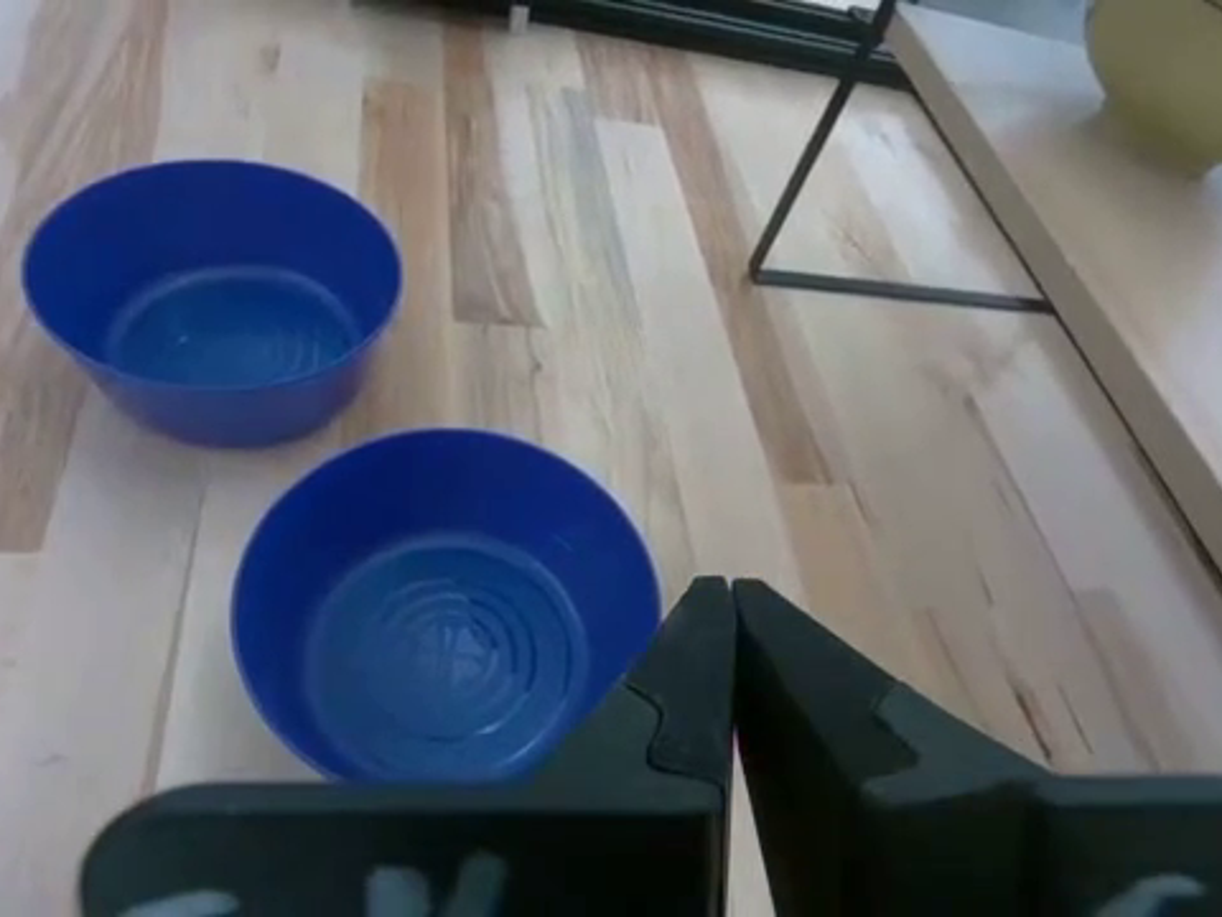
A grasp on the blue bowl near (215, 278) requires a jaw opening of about 12.0 cm.
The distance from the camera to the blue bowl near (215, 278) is 33.5 cm.
